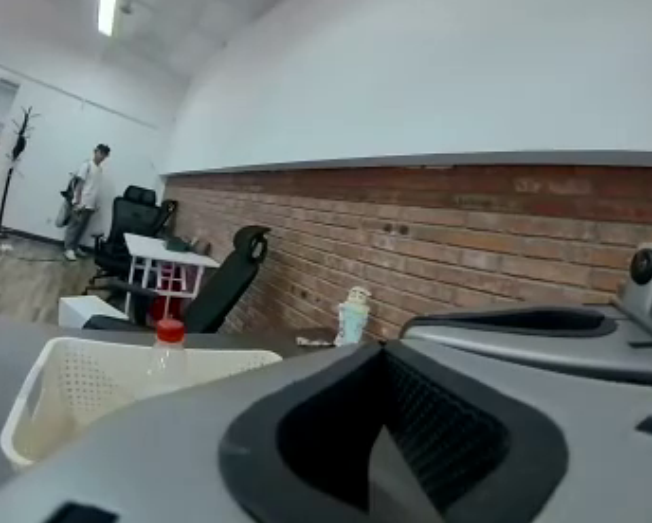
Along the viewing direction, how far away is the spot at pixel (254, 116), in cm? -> 175cm.
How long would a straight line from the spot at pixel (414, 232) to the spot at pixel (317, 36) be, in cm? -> 133cm.
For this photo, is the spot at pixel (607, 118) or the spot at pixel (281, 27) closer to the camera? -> The spot at pixel (607, 118).
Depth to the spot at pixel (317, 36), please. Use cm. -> 136cm.
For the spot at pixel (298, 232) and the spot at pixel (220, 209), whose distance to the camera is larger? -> The spot at pixel (220, 209).
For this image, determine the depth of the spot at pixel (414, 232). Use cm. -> 94cm.
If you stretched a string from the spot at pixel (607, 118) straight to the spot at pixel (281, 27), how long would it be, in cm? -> 227cm.
